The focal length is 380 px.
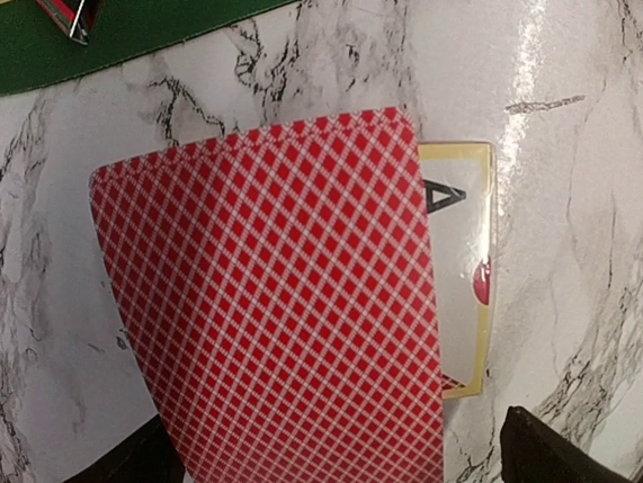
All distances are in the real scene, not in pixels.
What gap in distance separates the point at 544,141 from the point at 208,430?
0.382 feet

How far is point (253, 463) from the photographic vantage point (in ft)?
0.259

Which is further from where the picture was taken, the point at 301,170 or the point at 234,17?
the point at 234,17

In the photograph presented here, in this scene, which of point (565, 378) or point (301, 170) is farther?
point (565, 378)

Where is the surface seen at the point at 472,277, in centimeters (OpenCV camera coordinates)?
(3.4, 0.8, 8.2)

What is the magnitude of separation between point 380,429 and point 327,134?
0.061m

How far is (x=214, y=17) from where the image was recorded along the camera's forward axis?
8.9cm

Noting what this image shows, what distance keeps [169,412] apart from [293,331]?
0.037 meters

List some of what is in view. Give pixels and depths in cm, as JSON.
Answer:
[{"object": "red-backed cards", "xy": [275, 300], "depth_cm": 6.8}, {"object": "marble bench", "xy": [579, 187], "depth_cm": 9.6}, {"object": "ace", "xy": [461, 266], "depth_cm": 8.1}, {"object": "green mat", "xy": [173, 7], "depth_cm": 8.9}]

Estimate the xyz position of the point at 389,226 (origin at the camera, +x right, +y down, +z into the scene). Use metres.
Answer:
(0.012, -0.003, 0.064)

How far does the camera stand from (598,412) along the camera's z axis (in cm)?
11.3

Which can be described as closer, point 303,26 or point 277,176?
point 277,176

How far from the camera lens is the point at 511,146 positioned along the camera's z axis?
3.74 inches

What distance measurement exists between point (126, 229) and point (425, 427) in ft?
0.242

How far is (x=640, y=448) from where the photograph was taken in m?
0.118

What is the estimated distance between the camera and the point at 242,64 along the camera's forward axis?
0.094m

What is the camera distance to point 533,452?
71 millimetres

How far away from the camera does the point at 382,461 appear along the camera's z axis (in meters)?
0.077
